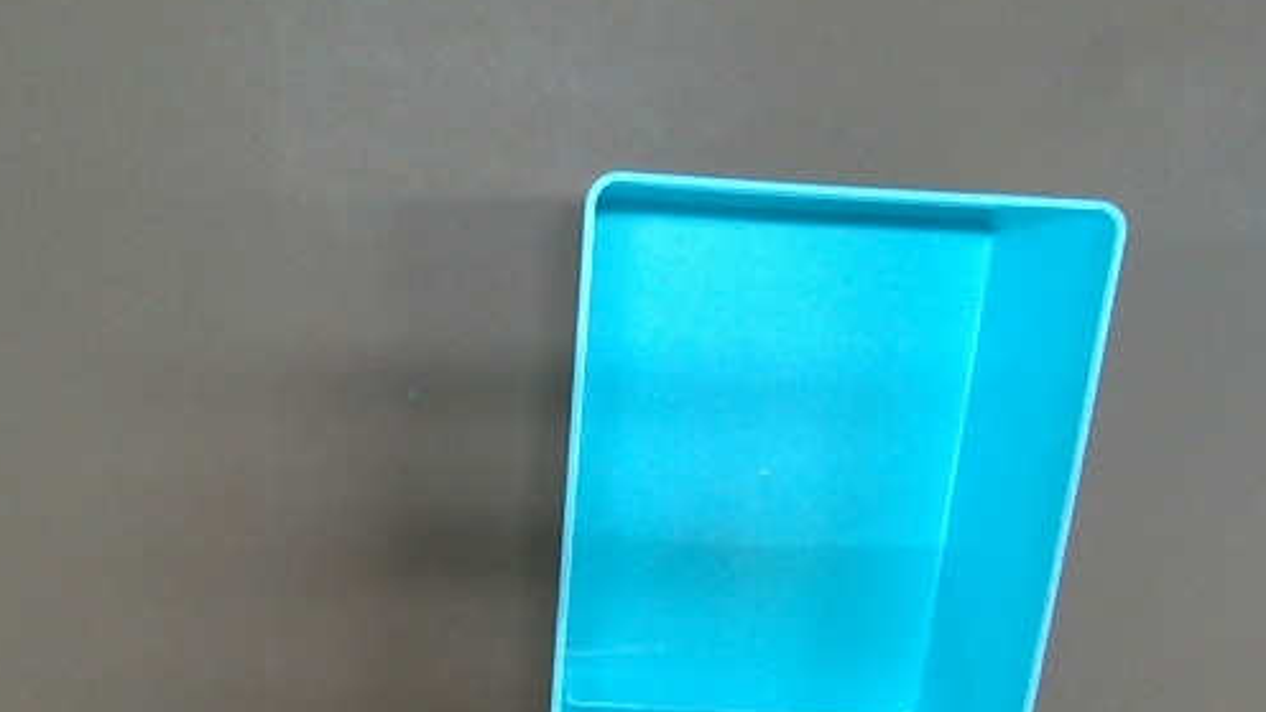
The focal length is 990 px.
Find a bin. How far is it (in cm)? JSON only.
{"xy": [818, 486], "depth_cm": 56.4}
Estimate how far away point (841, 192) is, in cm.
41.9
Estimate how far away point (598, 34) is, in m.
0.507
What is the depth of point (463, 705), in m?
0.594
